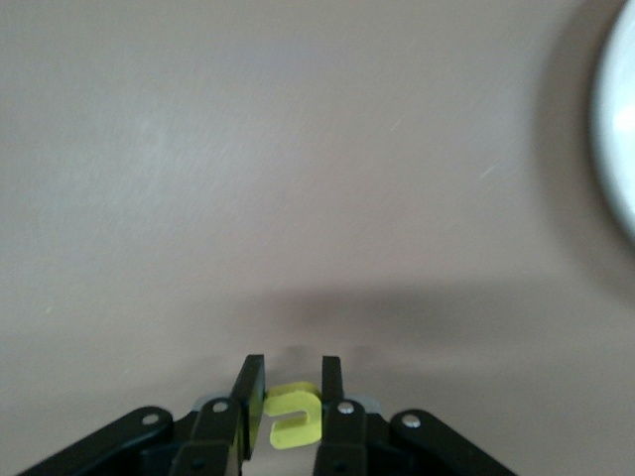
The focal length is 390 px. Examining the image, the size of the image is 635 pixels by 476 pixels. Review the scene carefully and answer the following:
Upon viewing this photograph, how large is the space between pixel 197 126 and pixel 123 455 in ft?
0.462

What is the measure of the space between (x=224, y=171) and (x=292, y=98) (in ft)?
0.158

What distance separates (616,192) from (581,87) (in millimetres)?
56

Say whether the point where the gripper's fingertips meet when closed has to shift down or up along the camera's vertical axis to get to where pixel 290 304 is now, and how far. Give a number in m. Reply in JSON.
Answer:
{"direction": "up", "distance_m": 0.028}

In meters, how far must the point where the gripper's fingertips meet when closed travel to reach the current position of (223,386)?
0.045

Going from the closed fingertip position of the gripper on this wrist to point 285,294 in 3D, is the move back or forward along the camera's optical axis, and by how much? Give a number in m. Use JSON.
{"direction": "forward", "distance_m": 0.025}

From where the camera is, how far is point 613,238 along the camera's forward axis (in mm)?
196

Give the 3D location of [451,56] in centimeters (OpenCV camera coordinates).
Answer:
(6.6, -9.2, 19.1)

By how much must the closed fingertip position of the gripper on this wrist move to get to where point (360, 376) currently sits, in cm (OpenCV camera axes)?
(3.1, 0.9, 2.8)

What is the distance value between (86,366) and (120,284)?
4.3cm

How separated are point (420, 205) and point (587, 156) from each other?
91 mm

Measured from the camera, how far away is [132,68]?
182mm

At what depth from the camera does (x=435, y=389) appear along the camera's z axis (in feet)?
0.637

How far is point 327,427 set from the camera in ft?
0.355

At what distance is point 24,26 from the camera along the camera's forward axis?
0.179 metres

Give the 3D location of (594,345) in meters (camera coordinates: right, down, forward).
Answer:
(0.144, 0.055, 0.199)

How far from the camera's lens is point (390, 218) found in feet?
0.627

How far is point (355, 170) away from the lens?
0.622ft

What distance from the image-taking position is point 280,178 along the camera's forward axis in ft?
0.615

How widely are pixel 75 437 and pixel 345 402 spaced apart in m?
0.148

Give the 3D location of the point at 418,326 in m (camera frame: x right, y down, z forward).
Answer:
(0.049, 0.044, 0.193)

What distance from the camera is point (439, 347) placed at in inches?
7.63
